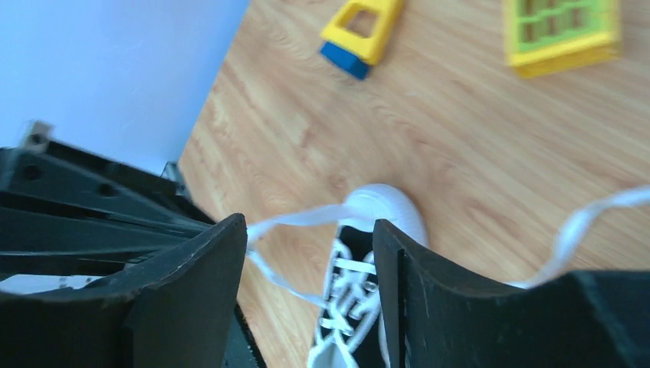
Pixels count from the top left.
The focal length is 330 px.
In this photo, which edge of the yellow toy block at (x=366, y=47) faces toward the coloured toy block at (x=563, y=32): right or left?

right

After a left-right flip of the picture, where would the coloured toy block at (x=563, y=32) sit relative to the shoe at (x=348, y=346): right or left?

left

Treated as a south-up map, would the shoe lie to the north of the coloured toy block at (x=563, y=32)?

yes

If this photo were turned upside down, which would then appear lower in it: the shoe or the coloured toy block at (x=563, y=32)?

the coloured toy block

